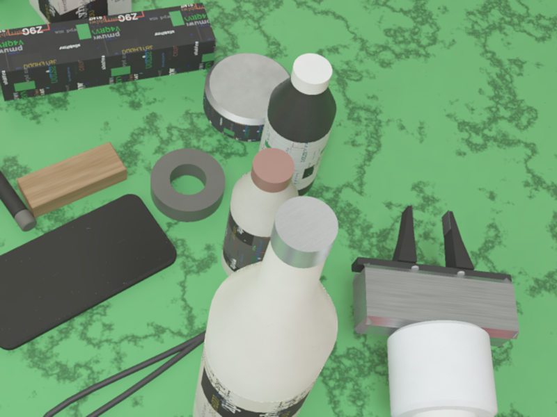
Euclidean distance the bottle near 256,208 to the block near 72,179	191 mm.
closer to viewer the spot at pixel 310,166 vs the bottle near 256,208	The bottle near 256,208.
the spot at pixel 168,267 range from camera	698 mm.
the block near 72,179 z-depth	708 mm.
camera-to-spot at pixel 74,27 distance	764 mm.
nearest pick (the spot at pixel 489,307, the spot at pixel 431,245)	The spot at pixel 489,307.
camera range to the spot at pixel 253,167	587 mm.
